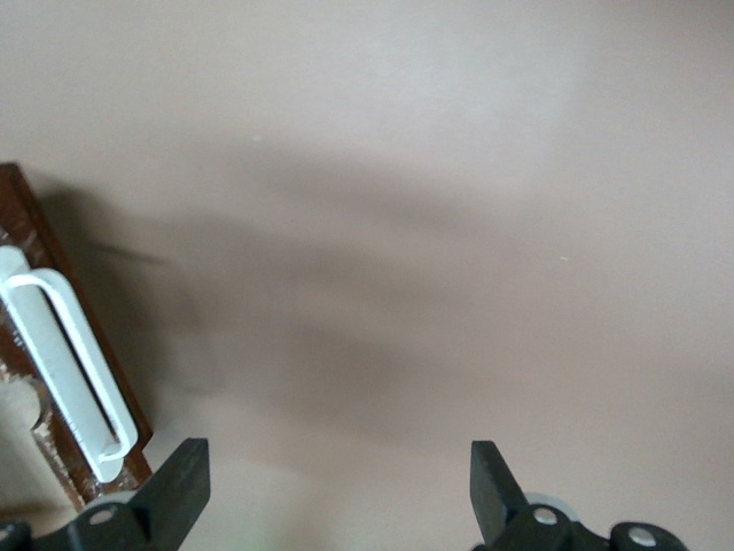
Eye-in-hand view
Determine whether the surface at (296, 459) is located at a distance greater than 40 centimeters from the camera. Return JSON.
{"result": true}

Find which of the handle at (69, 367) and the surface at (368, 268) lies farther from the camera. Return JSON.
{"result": "surface at (368, 268)"}

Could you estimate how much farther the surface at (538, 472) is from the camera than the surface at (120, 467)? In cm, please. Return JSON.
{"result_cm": 18.1}

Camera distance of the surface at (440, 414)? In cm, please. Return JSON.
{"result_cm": 55.1}

